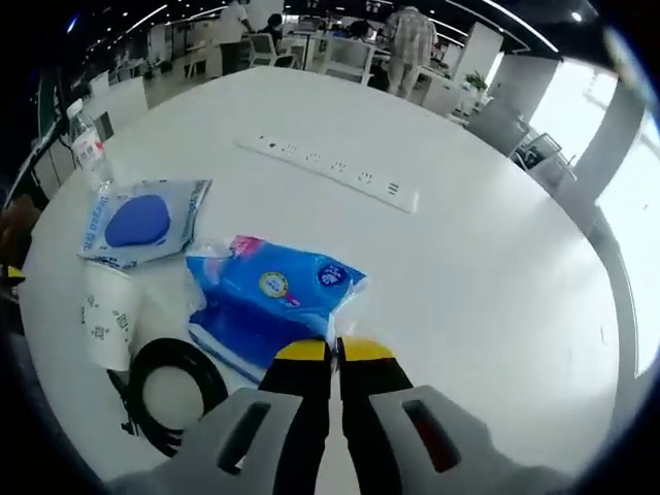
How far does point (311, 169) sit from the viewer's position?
1.004 ft

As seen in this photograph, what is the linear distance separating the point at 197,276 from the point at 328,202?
0.603 ft

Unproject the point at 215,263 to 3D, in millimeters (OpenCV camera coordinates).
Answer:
(-81, 13, 133)

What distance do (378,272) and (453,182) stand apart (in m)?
0.28

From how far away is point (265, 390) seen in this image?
6.3cm

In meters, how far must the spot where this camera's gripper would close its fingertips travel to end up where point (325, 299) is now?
0.03

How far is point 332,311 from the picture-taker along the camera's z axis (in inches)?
4.34

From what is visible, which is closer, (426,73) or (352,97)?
(352,97)

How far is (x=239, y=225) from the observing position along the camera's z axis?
0.759ft

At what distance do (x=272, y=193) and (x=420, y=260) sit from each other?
202 millimetres

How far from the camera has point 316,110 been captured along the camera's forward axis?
438 millimetres

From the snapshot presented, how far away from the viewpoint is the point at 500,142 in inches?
50.10

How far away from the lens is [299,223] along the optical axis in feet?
0.81

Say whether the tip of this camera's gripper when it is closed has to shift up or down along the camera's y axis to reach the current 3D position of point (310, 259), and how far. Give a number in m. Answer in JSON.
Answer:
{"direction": "up", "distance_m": 0.046}

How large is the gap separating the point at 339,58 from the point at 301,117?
6.351 ft

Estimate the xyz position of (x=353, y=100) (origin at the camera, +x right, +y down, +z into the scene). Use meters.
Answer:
(0.057, -0.413, 0.528)

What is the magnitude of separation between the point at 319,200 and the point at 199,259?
17.0 centimetres

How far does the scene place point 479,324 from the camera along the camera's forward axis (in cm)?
21.0

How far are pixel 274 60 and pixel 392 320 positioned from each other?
2.81m

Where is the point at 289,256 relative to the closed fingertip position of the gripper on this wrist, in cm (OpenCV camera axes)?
(-3.8, -4.8, 0.4)

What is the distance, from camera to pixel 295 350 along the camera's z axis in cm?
9.2

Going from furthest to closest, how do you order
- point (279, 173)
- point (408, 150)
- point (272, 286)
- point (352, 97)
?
point (352, 97), point (408, 150), point (279, 173), point (272, 286)

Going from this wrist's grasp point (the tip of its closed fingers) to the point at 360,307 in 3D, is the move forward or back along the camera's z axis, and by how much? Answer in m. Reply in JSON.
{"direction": "forward", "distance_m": 0.075}

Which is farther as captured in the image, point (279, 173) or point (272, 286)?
point (279, 173)

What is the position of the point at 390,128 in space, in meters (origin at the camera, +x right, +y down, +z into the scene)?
(0.134, -0.274, 0.452)

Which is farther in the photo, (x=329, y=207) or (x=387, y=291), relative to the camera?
(x=329, y=207)

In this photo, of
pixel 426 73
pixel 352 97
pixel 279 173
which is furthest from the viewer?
pixel 426 73
